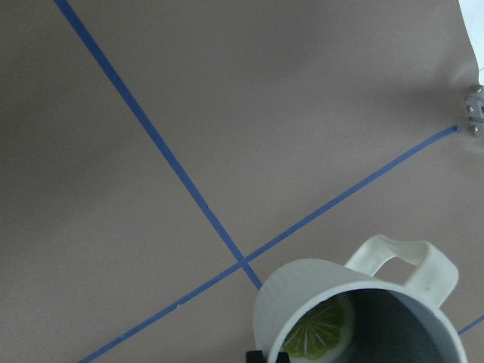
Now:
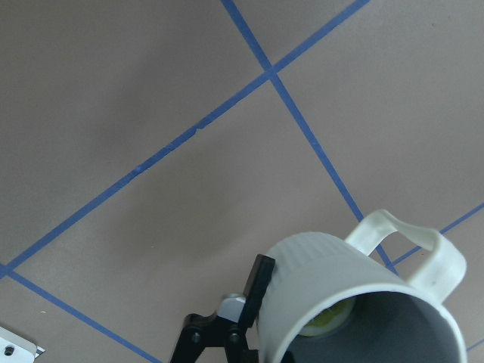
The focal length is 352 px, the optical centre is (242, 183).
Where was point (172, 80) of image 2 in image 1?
[161, 270]
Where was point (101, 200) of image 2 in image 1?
out of view
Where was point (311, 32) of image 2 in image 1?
[277, 234]
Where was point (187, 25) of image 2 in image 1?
[178, 232]
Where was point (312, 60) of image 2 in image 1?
[277, 252]
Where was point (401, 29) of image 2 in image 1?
[348, 230]
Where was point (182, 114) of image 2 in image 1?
[167, 294]
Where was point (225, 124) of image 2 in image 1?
[202, 300]
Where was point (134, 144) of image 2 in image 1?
[123, 317]
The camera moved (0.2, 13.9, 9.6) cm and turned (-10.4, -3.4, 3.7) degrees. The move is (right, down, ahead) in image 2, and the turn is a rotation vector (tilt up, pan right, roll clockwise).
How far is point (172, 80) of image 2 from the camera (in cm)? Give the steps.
In image 1: (161, 270)
Lens distortion: small
Corrected for the turn = (161, 270) rotated by (10.4, 3.4, -3.7) degrees = (188, 208)
Parallax in y = 208 - 80 = 128 px
Pixels from centre = 208 - 183 = 25 px
Depth = (focal length × move down - pixels from centre × move ahead) / parallax = (352 × 13.9 - 25 × 9.6) / 128 = (4892.8 - 240) / 128 = 4652.8 / 128 = 36.4 cm
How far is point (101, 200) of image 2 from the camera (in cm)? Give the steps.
In image 1: out of view, so can't triangulate
Depth by eye ≈ 40.7 cm
